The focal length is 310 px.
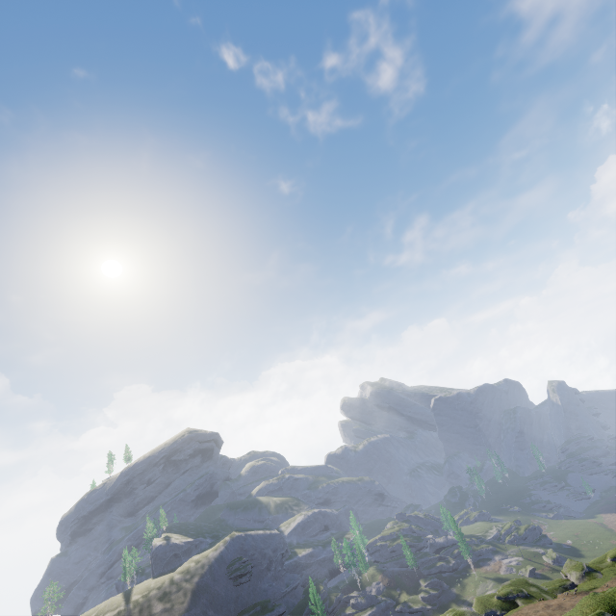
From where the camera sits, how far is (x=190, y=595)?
77.8 metres

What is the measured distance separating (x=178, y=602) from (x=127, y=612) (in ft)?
37.8

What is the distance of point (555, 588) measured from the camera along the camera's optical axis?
143 ft

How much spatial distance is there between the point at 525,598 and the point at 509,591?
1.76 meters

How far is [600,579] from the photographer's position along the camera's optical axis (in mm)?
43594

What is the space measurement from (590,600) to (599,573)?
111 ft

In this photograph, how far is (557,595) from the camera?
42.6 m

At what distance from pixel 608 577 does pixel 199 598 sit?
85.7 metres

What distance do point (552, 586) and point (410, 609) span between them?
170 feet

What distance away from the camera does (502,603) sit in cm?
4188

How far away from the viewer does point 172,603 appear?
7581cm

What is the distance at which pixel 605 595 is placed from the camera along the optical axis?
23453mm

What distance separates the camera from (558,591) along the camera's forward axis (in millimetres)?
43250

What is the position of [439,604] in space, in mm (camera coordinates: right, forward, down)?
(33885, 79438, 76583)

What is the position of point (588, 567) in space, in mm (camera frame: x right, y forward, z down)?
(42131, 46250, 38951)

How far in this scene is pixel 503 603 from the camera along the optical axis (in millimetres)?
42000

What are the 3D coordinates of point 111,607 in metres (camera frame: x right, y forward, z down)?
(-48.57, 76.00, 73.98)
